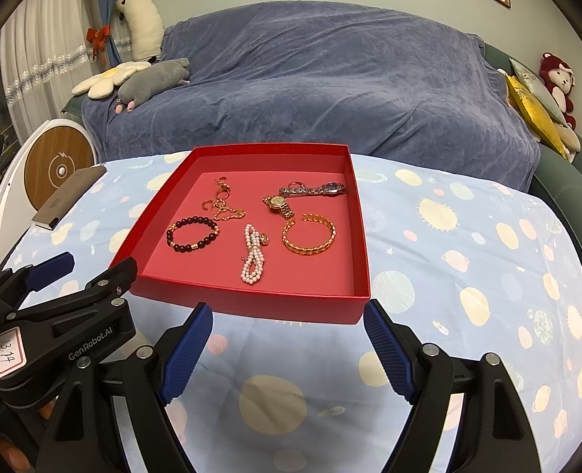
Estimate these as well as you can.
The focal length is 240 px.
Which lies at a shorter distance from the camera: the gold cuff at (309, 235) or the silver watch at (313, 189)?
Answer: gold cuff
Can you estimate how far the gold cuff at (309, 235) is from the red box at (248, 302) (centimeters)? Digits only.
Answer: 11.6
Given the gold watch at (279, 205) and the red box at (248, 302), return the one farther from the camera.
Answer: gold watch
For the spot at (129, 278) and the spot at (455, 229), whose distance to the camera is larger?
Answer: spot at (455, 229)
